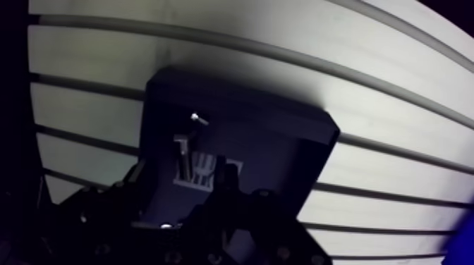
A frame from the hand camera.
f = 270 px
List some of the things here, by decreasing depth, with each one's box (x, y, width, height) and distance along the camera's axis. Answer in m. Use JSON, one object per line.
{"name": "metal bolt", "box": [276, 247, 14, 14], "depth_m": 0.090}
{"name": "metal bolt", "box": [95, 244, 16, 11], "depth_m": 0.080}

